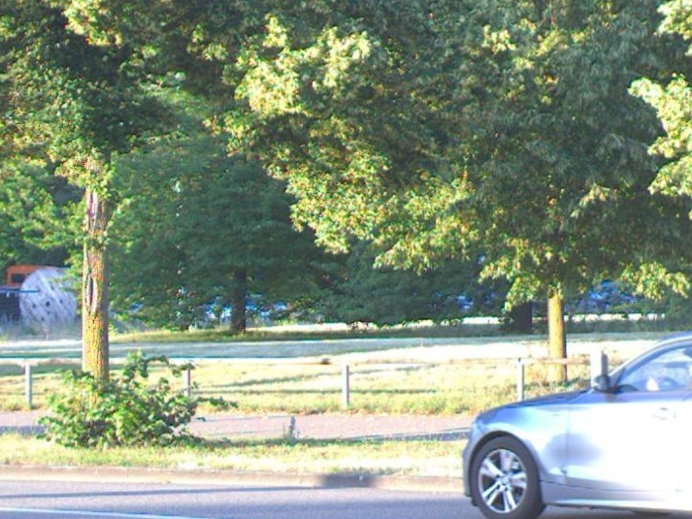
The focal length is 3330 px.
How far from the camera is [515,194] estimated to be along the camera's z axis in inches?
1497

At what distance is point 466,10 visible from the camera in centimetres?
3318

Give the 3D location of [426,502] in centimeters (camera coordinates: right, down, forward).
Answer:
(64, 189, 2608)

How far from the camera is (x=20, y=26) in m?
33.2

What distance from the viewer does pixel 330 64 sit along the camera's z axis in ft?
105

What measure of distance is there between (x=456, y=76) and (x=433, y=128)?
76 cm

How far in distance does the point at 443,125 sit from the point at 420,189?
120 centimetres

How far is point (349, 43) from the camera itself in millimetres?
32151

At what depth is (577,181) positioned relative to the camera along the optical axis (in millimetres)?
38849

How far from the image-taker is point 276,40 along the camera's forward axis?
111 feet

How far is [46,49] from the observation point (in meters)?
34.1

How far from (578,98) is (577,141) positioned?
1998 mm

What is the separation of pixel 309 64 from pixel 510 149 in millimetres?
7073

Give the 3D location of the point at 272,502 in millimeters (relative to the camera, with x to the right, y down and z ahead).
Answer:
(-559, 1849, 25356)

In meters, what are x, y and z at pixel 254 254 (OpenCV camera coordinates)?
(-2.13, -0.12, 77.79)

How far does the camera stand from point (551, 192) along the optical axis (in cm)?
3846
